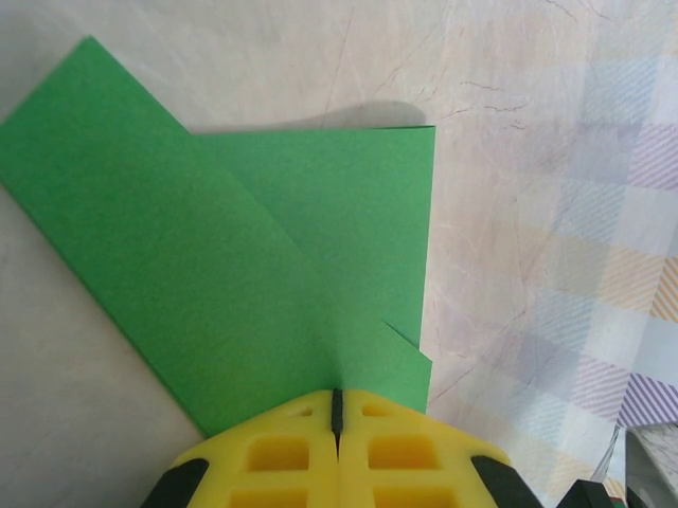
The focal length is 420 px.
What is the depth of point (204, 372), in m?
0.067
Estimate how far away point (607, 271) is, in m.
0.282
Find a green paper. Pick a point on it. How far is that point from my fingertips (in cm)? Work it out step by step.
Where the fingertips would meet: at (336, 412), depth ≈ 9.3 cm
Green paper: at (229, 312), depth ≈ 6.8 cm
Forward = object depth - fingertip depth = 6.8 - 9.3 = -2.5 cm
Right of the fingertips ≈ -1.8 cm
Down from the fingertips ≈ -2.6 cm
Straight-line distance = √(forward² + right² + down²) = √((-2.5)² + (-1.8)² + (-2.6)²) = 4.0 cm
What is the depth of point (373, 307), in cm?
9.5
